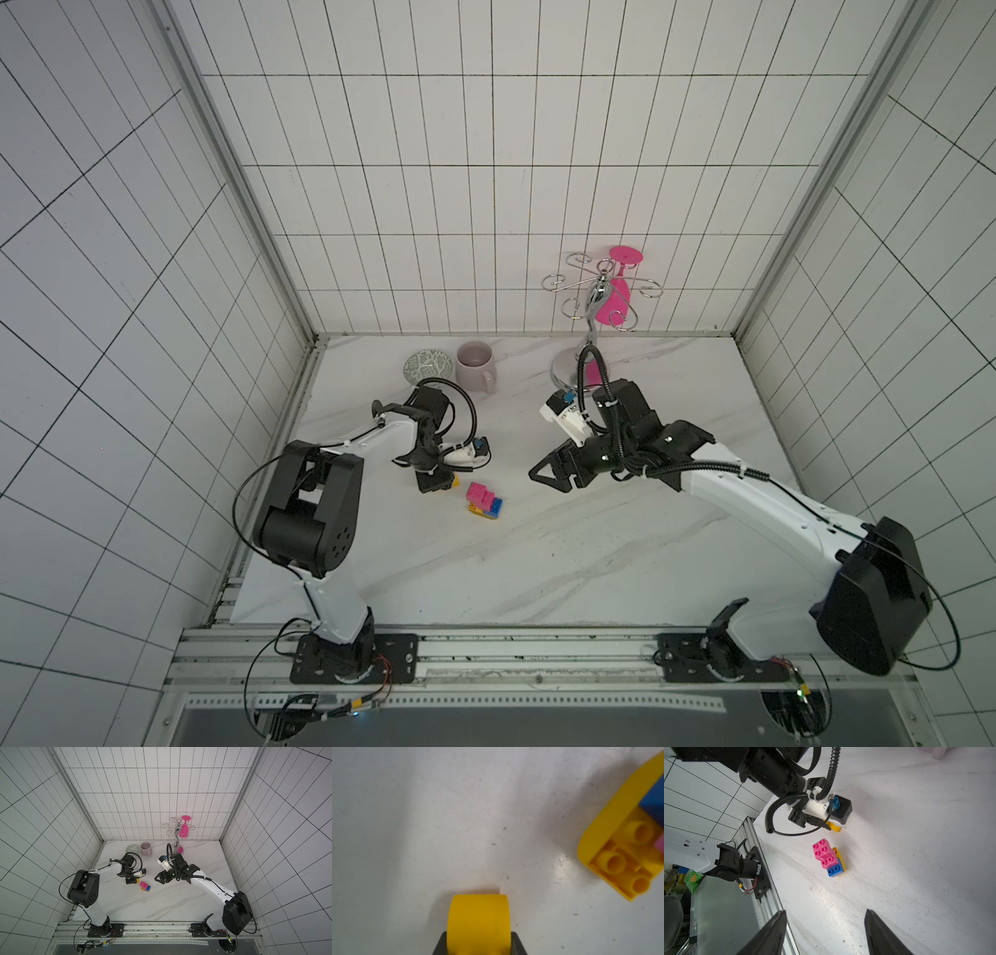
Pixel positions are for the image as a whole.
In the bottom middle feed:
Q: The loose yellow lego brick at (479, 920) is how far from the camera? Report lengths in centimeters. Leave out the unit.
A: 7.3
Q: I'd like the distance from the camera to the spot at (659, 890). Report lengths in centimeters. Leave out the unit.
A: 10.7
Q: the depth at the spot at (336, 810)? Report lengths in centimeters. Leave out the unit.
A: 7.7
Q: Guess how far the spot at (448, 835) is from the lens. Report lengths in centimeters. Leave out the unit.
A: 8.6
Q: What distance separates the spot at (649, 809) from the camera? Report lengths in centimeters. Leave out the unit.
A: 7.1
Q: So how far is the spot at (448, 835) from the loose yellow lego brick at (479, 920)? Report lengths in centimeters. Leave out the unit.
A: 4.4
